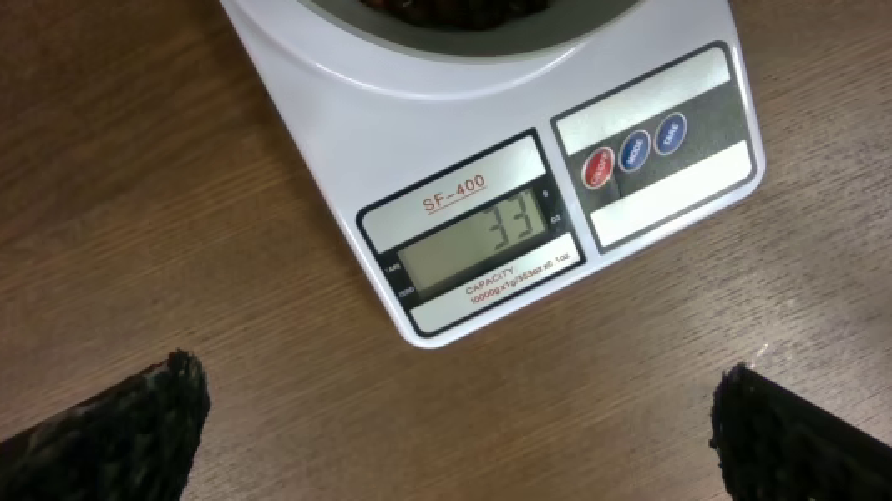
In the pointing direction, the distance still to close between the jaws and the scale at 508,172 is 4.0 in.
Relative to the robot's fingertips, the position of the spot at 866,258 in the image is higher.
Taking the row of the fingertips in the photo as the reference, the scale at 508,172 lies above it.
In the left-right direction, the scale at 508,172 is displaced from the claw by 0.5 in to the right.
